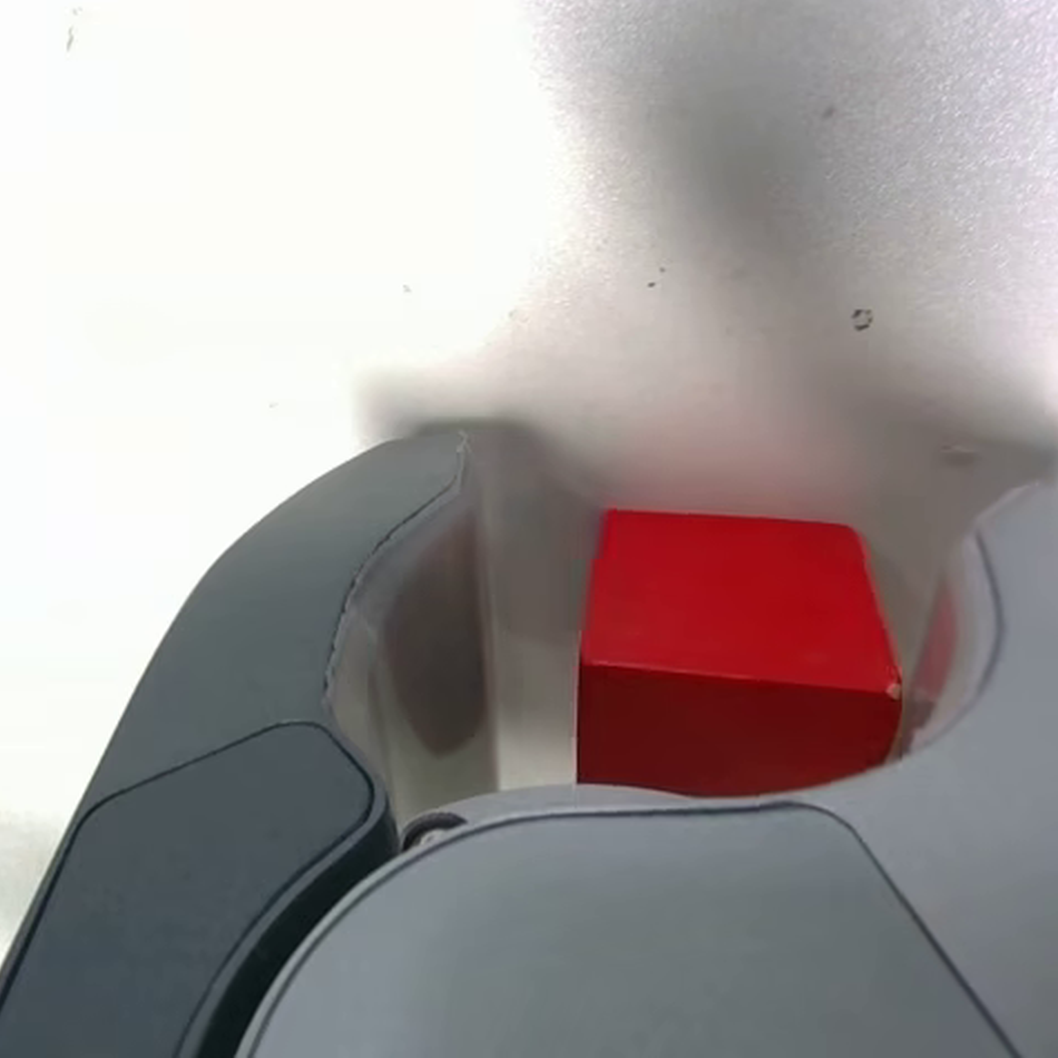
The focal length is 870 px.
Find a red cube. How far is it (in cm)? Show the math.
Pixel: (725, 653)
Endpoints: (579, 647), (899, 666)
Span in pixels = sqrt((899 - 579)**2 + (666 - 647)**2) = 321 px
Physical span ~ 3.9 cm
Distance from the camera = focal length * physical span / span in pixels = 870 * 3.9 / 321 = 10.6 cm
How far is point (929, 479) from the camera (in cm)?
13.0
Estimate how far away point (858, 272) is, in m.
0.116
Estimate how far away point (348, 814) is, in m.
0.068
